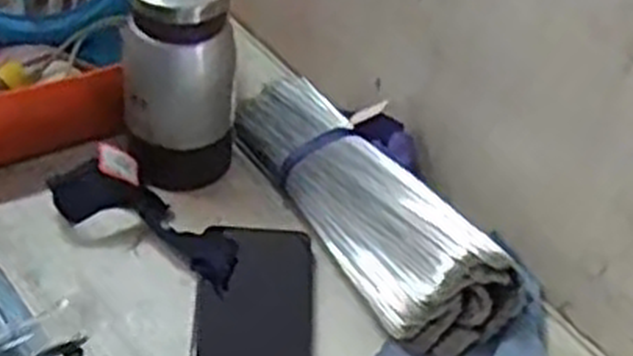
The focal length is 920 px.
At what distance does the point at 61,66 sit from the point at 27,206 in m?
0.136

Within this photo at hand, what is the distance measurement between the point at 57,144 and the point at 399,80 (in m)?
0.262

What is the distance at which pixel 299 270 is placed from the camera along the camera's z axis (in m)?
0.635

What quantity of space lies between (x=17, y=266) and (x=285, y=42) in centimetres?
28.0

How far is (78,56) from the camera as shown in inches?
29.64

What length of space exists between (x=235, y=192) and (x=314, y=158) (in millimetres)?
65

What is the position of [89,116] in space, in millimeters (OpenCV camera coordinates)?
(-170, -46, 689)

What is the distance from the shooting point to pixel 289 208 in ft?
2.235

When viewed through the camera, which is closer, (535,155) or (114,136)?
(535,155)

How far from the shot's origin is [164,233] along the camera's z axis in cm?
64.9

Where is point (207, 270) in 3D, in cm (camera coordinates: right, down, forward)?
(-7.5, 6.3, 62.0)

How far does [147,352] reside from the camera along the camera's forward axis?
0.576 m

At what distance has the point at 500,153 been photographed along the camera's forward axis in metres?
0.649

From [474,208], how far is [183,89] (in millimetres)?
233

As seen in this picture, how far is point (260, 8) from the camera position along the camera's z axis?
0.763 metres

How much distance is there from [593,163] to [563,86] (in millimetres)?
51

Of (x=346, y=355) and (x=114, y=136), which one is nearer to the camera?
(x=346, y=355)

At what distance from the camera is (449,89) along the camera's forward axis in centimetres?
66.9

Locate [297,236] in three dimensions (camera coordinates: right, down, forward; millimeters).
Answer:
(-14, 42, 659)

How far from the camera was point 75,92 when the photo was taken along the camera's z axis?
26.53 inches
